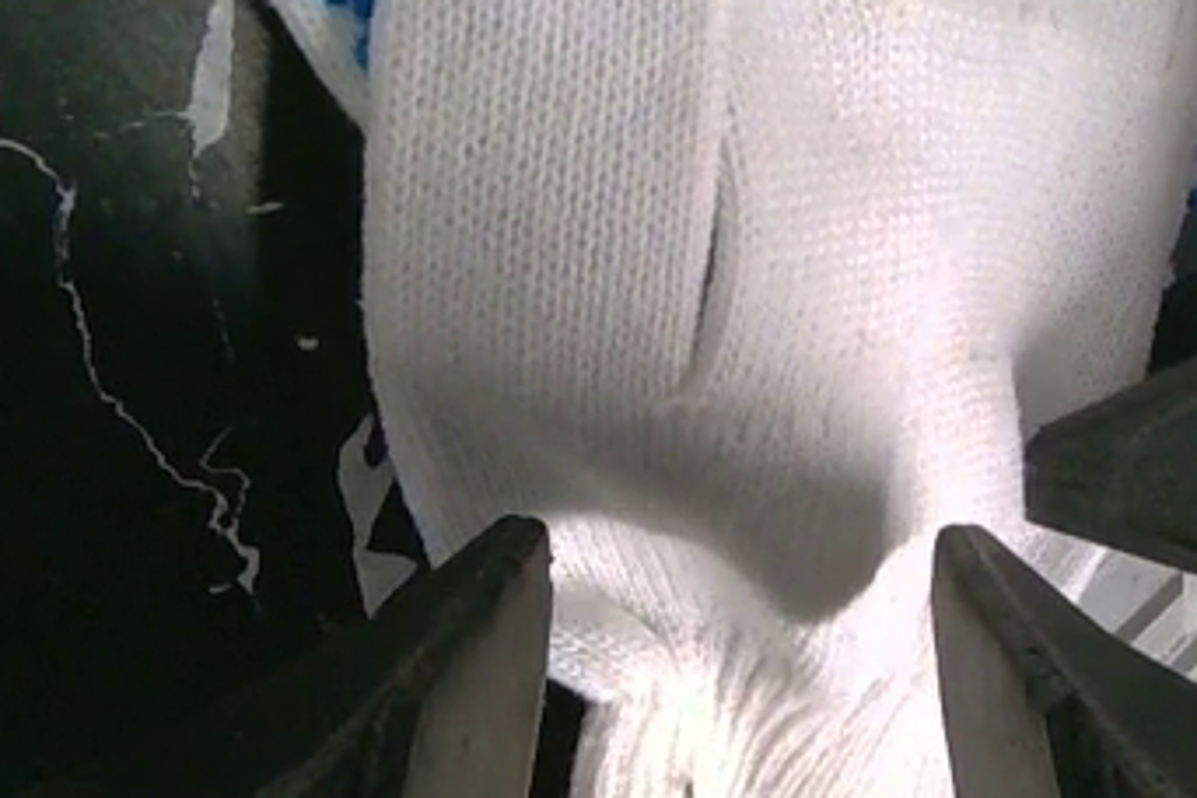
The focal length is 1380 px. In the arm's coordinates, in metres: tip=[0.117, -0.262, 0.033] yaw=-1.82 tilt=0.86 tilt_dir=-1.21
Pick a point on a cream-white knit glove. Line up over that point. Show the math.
Cream-white knit glove: at (768, 15)
Going straight down, the gripper lands at: (739, 551)
Gap right in the picture ≈ 0.007 m
Gap up in the picture ≈ 0.055 m
Picture right, in the arm's axes = (cos(yaw), sin(yaw)) = (cos(-1.82), sin(-1.82)) = (-0.247, -0.969)
Picture up, in the arm's axes = (-sin(yaw), cos(yaw)) = (0.969, -0.247)
Move = gap right * picture right + gap up * picture up = 0.007 * (-0.247, -0.969) + 0.055 * (0.969, -0.247) = (0.052, -0.020) m
Target = tip + move = (0.117, -0.262) + (0.052, -0.020) = (0.169, -0.282) m
Length of the move = sqrt(0.052^2 + (-0.020)^2) = 0.056 m
Lined up before moving (within 0.02 m)? 0.056 >= 0.02, so no
